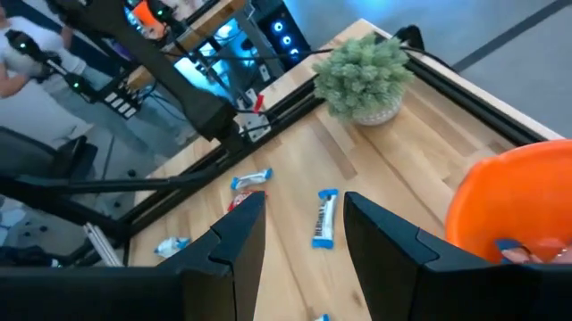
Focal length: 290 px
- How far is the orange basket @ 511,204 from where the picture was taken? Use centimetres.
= 27.0
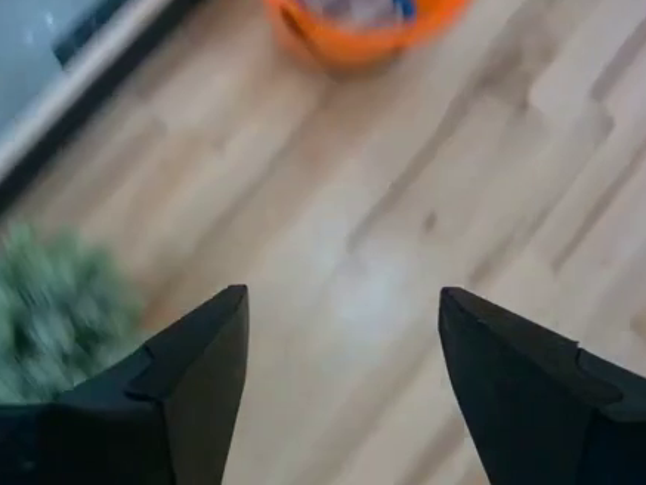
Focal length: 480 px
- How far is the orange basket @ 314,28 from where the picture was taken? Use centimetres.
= 28.9
